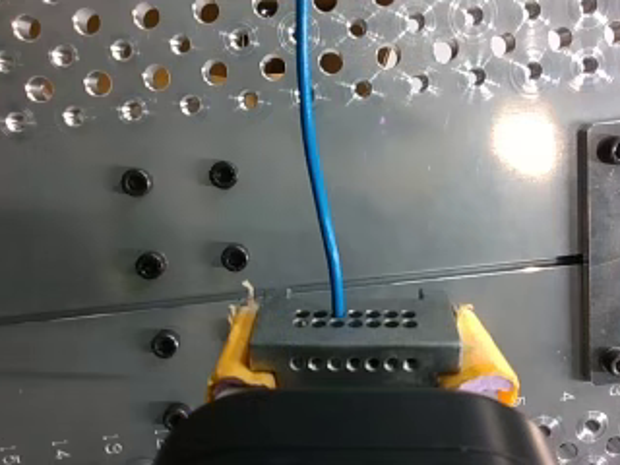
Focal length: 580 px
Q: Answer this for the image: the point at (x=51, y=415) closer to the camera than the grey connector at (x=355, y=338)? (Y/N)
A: N
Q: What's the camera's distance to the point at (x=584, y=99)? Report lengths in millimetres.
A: 205 millimetres
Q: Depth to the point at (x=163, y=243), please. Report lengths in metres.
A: 0.217 metres
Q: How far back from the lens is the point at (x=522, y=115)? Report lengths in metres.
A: 0.206 metres
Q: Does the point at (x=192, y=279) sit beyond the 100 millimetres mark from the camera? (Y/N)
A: Y
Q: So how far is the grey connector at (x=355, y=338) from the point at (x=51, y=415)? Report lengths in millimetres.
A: 168 millimetres
